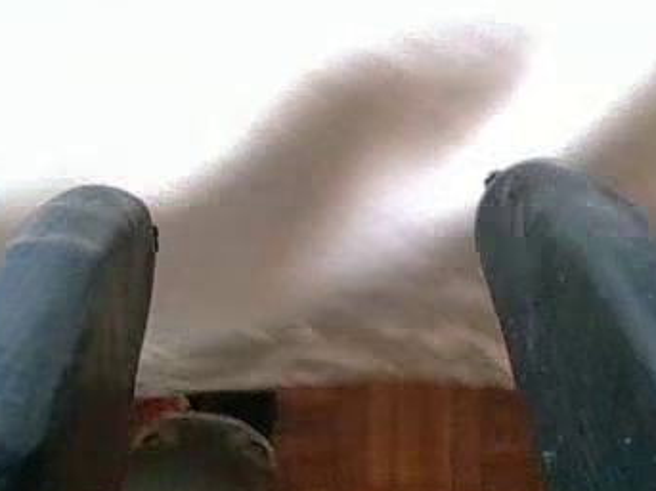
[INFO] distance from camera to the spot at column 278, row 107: 115 millimeters.
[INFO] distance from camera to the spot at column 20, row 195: 117 millimeters.
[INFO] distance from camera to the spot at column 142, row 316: 87 millimeters.
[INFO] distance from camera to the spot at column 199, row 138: 116 millimeters.
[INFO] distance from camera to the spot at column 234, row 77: 114 millimeters.
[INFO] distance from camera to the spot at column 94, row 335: 65 millimeters.
